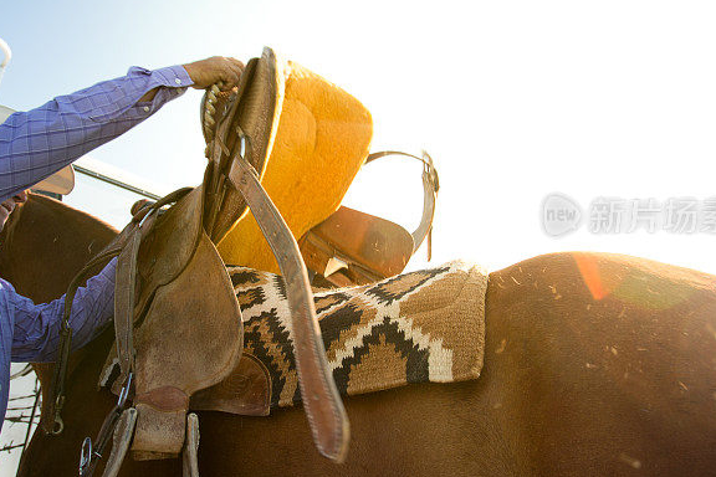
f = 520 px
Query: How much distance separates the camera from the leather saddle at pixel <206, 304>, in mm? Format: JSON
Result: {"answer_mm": 1060}
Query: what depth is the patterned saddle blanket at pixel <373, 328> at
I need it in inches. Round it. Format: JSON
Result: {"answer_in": 37}
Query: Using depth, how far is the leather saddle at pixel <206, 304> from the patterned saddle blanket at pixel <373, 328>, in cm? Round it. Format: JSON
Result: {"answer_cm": 35}
